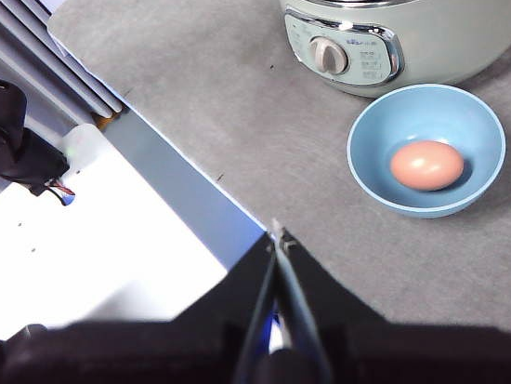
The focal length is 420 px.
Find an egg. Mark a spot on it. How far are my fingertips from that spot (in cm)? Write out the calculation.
Where the fingertips would meet: at (277, 240), depth ~ 13.4 cm
Egg: at (426, 165), depth ~ 34.8 cm
Forward = object depth - fingertip depth = 34.8 - 13.4 = 21.4 cm
Right of the fingertips ~ 12.3 cm
Down from the fingertips ~ -2.1 cm
Total distance = sqrt(forward**2 + right**2 + down**2) = sqrt(21.4**2 + 12.3**2 + (-2.1)**2) = 24.8 cm
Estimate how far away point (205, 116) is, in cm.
51.0
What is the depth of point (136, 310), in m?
0.41
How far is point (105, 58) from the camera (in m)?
0.64
